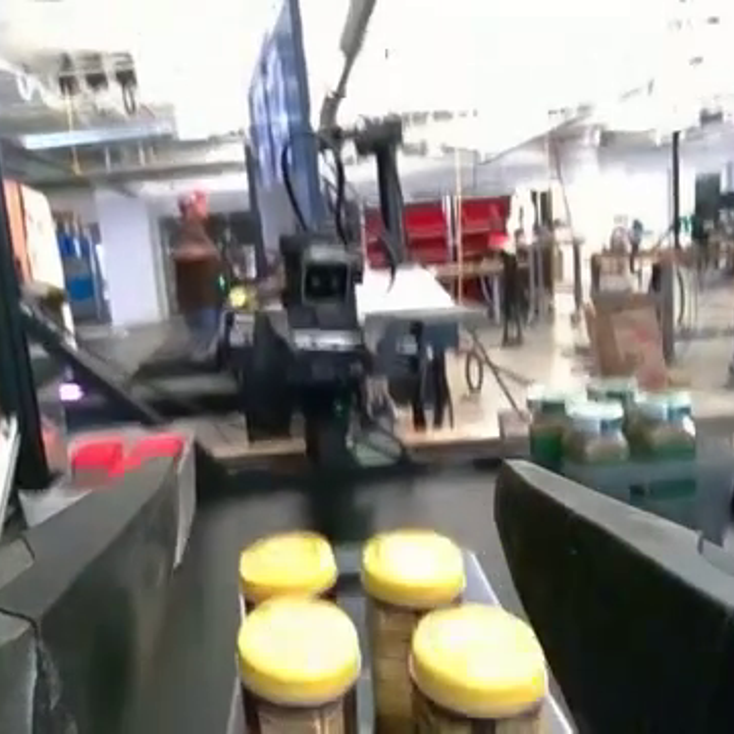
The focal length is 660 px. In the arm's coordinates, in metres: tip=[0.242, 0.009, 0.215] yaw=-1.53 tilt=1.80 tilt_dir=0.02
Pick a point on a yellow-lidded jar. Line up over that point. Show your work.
Yellow-lidded jar: at (300, 651)
Where the gripper would land: below the picture
Offset right in the picture ~ -0.013 m
Offset up in the picture ~ 0.142 m
Picture right, in the arm's axes = (cos(yaw), sin(yaw)) = (cos(-1.53), sin(-1.53)) = (0.041, -0.999)
Picture up, in the arm's axes = (-sin(yaw), cos(yaw)) = (0.999, 0.041)
Move = offset right * picture right + offset up * picture up = -0.013 * (0.041, -0.999) + 0.142 * (0.999, 0.041) = (0.141, 0.019) m
New position = tip + move = (0.242, 0.009) + (0.141, 0.019) = (0.383, 0.028) m
Length of the move = sqrt(0.141**2 + 0.019**2) = 0.142 m
Lined up already (within 0.02 m)? 0.142 >= 0.02, so no
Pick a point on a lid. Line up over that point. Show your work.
Lid: at (414, 567)
Where the gripper would land: below the picture
Offset right in the picture ~ 0.045 m
Offset up in the picture ~ 0.206 m
Picture right, in the arm's axes = (cos(yaw), sin(yaw)) = (cos(-1.53), sin(-1.53)) = (0.041, -0.999)
Picture up, in the arm's axes = (-sin(yaw), cos(yaw)) = (0.999, 0.041)
Move = offset right * picture right + offset up * picture up = 0.045 * (0.041, -0.999) + 0.206 * (0.999, 0.041) = (0.208, -0.037) m
New position = tip + move = (0.242, 0.009) + (0.208, -0.037) = (0.450, -0.028) m
Length of the move = sqrt(0.208**2 + (-0.037)**2) = 0.211 m
Lined up already (within 0.02 m)? 0.211 >= 0.02, so no
